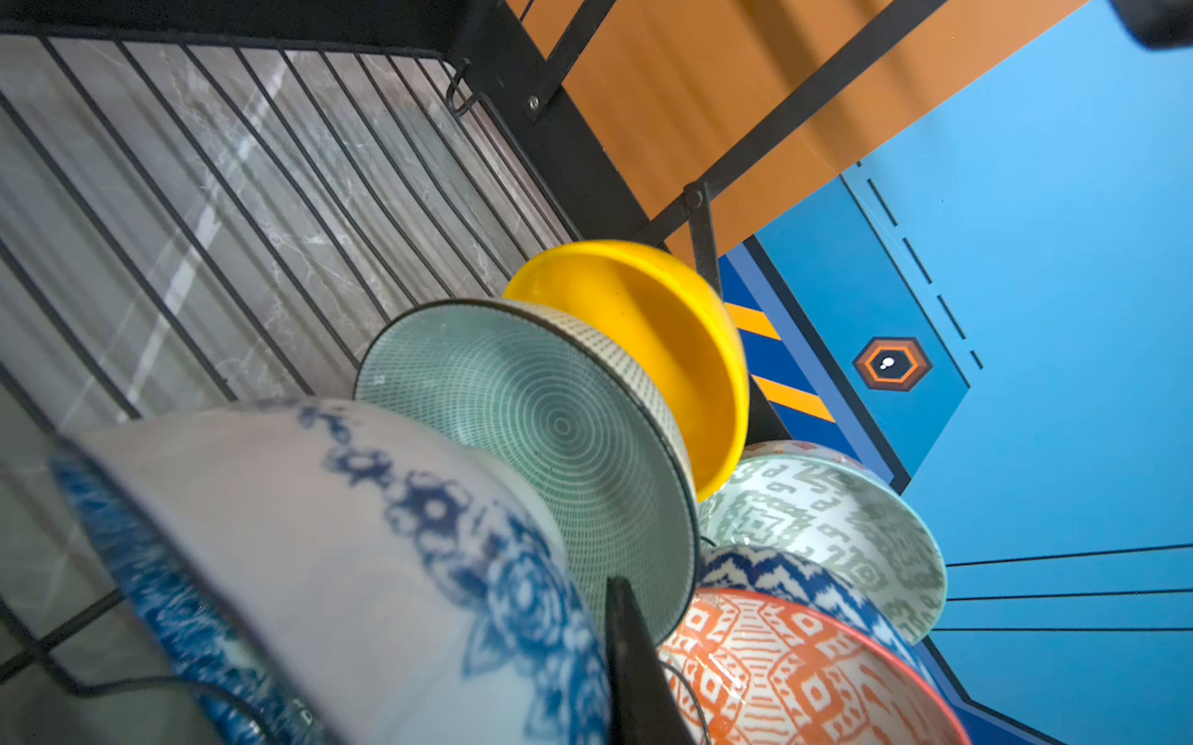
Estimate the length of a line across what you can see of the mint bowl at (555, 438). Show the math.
Physical size ≈ 9.2 cm
Edge pixels: (421, 306), (695, 573)
Size in pixels = √((695 - 421)² + (573 - 306)²) = 383 px
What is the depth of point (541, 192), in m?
0.26
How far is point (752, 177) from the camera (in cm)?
30.8
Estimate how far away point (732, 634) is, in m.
0.20
